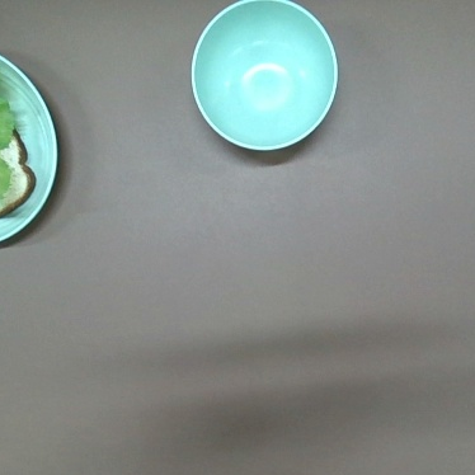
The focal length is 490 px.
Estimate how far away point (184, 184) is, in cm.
51.9
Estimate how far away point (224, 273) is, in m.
0.533
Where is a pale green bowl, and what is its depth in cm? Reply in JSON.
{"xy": [266, 62], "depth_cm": 49.0}
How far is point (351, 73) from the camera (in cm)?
50.3
